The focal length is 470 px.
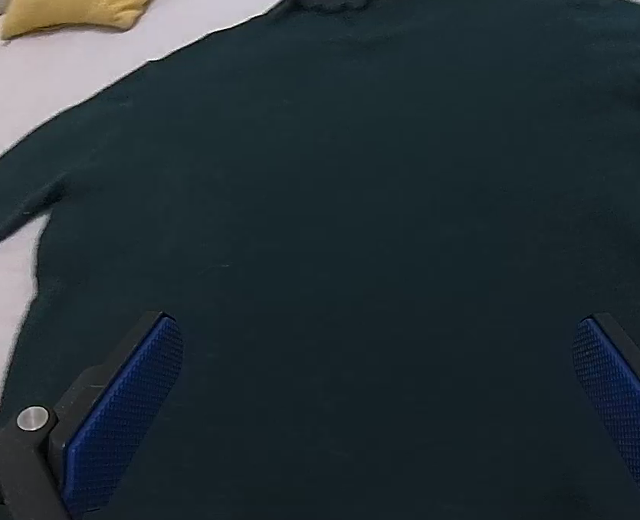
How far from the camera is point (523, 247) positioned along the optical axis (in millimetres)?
253

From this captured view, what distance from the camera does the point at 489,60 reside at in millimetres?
327

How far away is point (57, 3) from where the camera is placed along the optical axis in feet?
2.052

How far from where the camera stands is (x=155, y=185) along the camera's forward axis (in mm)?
337

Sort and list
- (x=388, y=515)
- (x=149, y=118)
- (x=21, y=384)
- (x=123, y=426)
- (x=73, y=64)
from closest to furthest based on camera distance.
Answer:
(x=123, y=426) < (x=388, y=515) < (x=21, y=384) < (x=149, y=118) < (x=73, y=64)

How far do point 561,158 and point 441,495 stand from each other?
215 millimetres

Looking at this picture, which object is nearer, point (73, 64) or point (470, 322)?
point (470, 322)

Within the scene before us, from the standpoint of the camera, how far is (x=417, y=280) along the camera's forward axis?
254mm

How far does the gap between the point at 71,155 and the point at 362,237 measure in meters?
0.299

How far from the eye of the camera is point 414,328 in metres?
0.242

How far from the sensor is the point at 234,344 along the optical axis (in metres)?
0.256

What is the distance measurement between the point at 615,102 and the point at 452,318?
0.691 feet

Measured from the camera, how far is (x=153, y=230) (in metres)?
0.314

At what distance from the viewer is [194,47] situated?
435 millimetres

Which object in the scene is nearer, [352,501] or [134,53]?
[352,501]

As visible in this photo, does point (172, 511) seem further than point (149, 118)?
No

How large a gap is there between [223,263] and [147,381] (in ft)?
0.596

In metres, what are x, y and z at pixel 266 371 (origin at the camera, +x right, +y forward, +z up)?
(-0.029, 0.245, -0.058)

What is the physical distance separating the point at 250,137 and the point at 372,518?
0.261 meters

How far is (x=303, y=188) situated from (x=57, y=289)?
0.627 ft

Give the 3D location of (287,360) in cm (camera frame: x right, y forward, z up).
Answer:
(-1.8, 24.6, -5.2)

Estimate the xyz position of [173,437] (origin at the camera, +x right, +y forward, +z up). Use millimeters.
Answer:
(-79, 234, -95)

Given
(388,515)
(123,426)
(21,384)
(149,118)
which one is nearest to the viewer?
(123,426)
